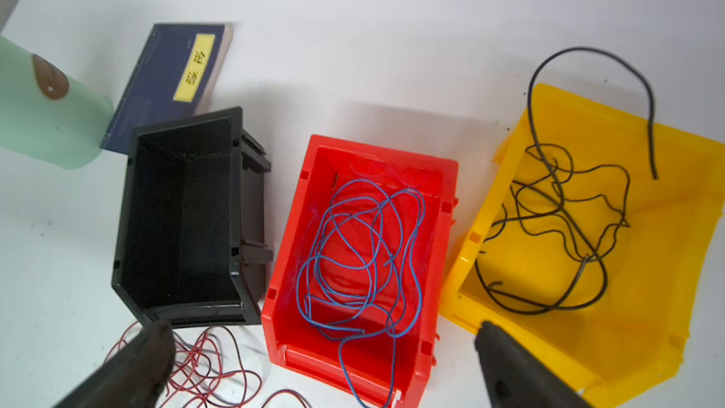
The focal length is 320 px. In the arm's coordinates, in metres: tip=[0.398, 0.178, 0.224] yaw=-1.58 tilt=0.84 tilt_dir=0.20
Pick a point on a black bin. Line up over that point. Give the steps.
Black bin: pixel (185, 125)
Spot straight below the gripper: (370, 304)
Offset right in the image ≈ -0.163 m
Offset up in the image ≈ 0.147 m
Image right, in the arm's axes = (cos(yaw), sin(yaw)) = (cos(-1.58), sin(-1.58)) = (-0.009, -1.000)
Image up, in the arm's axes = (-sin(yaw), cos(yaw)) = (1.000, -0.009)
Move = offset right × image right + offset up × image up = -0.163 × (-0.009, -1.000) + 0.147 × (1.000, -0.009) = (0.148, 0.162) m
New position = tip + move = (0.398, 0.178) + (0.148, 0.162) = (0.546, 0.340) m
Length of the move = √(0.148² + 0.162²) = 0.219 m
Lined up already (within 0.02 m)? 0.219 ≥ 0.02, so no
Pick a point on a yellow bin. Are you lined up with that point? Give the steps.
Yellow bin: pixel (668, 271)
Spot straight below the gripper: (370, 304)
Offset right in the image ≈ 0.190 m
Offset up in the image ≈ 0.024 m
Image right, in the arm's axes = (cos(yaw), sin(yaw)) = (cos(-1.58), sin(-1.58)) = (-0.009, -1.000)
Image up, in the arm's axes = (-sin(yaw), cos(yaw)) = (1.000, -0.009)
Move = offset right × image right + offset up × image up = 0.190 × (-0.009, -1.000) + 0.024 × (1.000, -0.009) = (0.022, -0.190) m
New position = tip + move = (0.398, 0.178) + (0.022, -0.190) = (0.420, -0.012) m
Length of the move = √(0.022² + (-0.190)²) = 0.191 m
Lined up (within 0.02 m)? 0.191 ≥ 0.02, so no
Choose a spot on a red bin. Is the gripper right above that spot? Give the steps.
Red bin: pixel (380, 153)
Spot straight below the gripper: (370, 304)
Offset right in the image ≈ 0.018 m
Offset up in the image ≈ 0.105 m
Image right, in the arm's axes = (cos(yaw), sin(yaw)) = (cos(-1.58), sin(-1.58)) = (-0.009, -1.000)
Image up, in the arm's axes = (-sin(yaw), cos(yaw)) = (1.000, -0.009)
Move = offset right × image right + offset up × image up = 0.018 × (-0.009, -1.000) + 0.105 × (1.000, -0.009) = (0.105, -0.019) m
New position = tip + move = (0.398, 0.178) + (0.105, -0.019) = (0.503, 0.159) m
Length of the move = √(0.105² + (-0.019)²) = 0.107 m
Lined up (within 0.02 m)? 0.107 ≥ 0.02, so no
